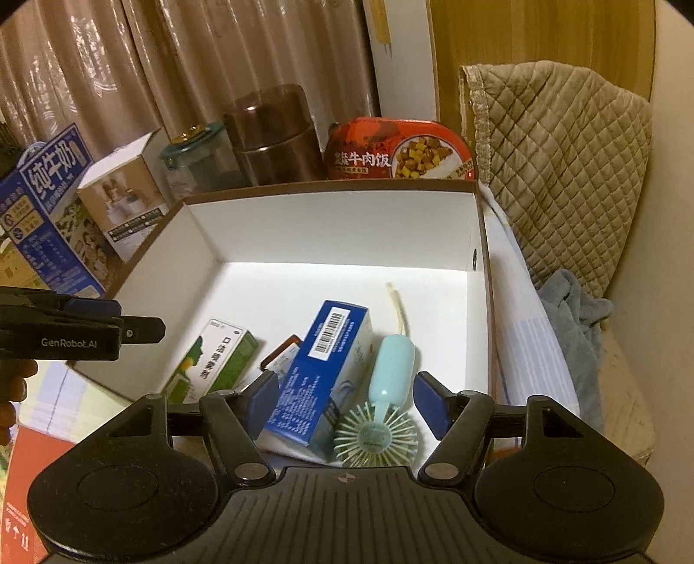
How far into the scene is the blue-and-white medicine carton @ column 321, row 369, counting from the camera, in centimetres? 23.0 centimetres
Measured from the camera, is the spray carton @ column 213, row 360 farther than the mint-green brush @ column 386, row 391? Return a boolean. true
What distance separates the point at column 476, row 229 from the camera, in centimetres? 25.9 centimetres
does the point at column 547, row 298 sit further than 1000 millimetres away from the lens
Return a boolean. false
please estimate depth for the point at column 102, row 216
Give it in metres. 0.383 metres
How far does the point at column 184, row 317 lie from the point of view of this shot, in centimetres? 37.3 centimetres
